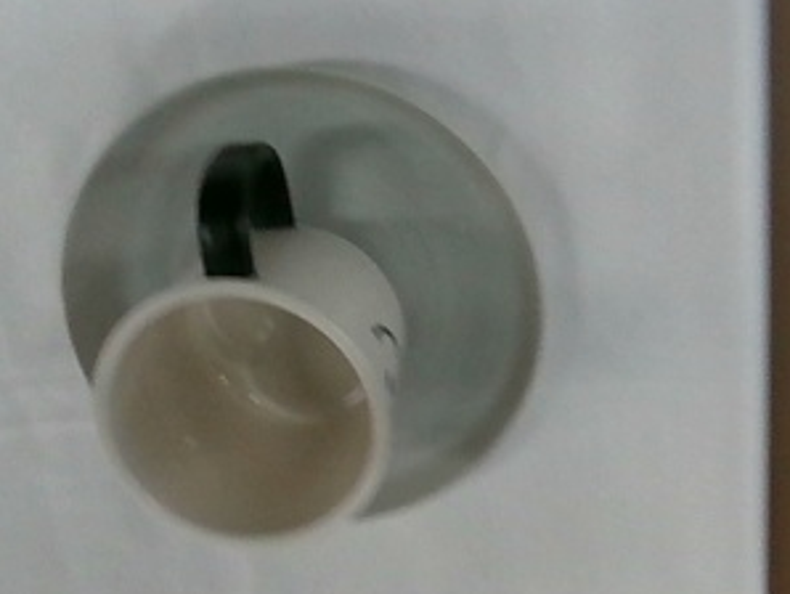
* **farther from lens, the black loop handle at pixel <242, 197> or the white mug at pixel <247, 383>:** The white mug.
